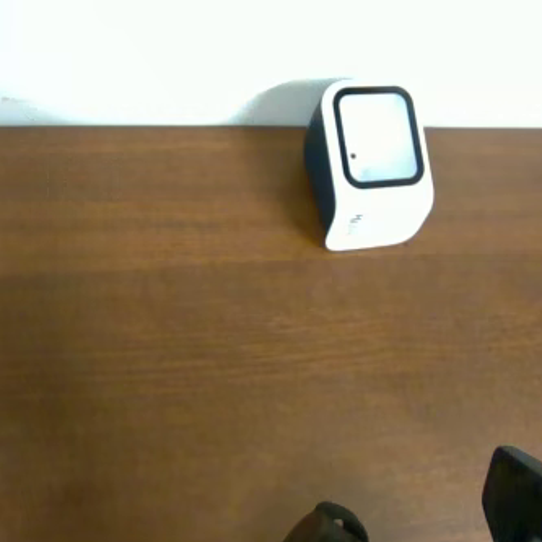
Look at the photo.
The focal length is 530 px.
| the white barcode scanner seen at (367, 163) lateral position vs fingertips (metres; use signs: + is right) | +0.113 |
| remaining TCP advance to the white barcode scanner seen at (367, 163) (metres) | 0.374 |
